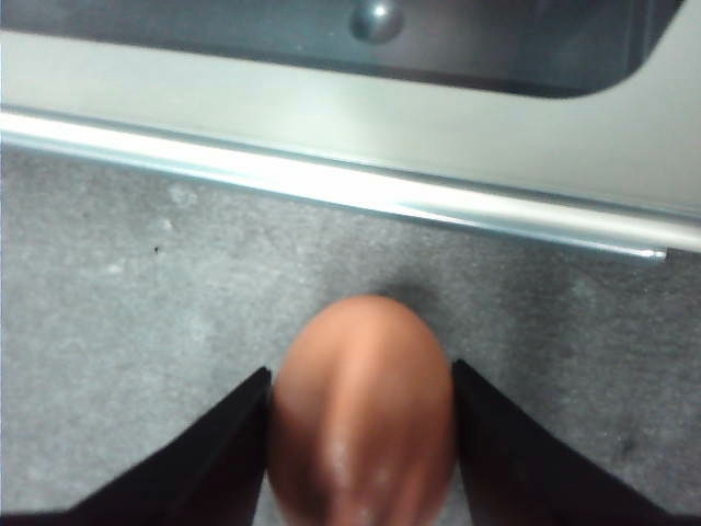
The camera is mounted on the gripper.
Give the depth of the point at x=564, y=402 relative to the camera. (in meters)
Its depth is about 0.129m.
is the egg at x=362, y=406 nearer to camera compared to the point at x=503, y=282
yes
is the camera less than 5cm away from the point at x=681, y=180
no
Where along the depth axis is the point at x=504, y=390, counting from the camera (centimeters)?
About 13.2cm from the camera.
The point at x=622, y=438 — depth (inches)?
That's 4.9in.
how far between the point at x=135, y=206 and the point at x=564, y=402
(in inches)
Just about 5.6in.
